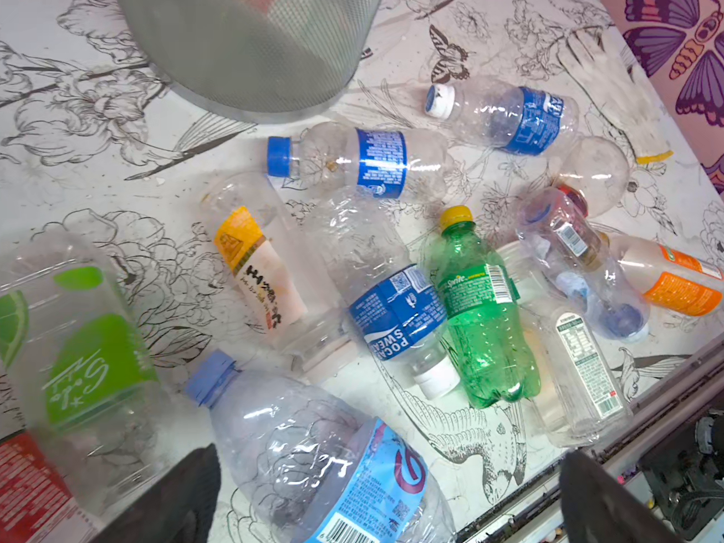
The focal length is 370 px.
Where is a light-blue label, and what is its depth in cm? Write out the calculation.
Location: (372, 507)
Opposite edges: (340, 498), (400, 534)
Size in the image = √((400 - 340)² + (534 - 498)²) = 70 px
Physical size ≈ 4.5 cm
Distance from the camera = focal length · physical size / size in the image = 370 · 4.5 / 70 = 23.8 cm
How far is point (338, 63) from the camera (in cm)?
32.1
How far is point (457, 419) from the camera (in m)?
0.317
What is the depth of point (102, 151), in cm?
29.3
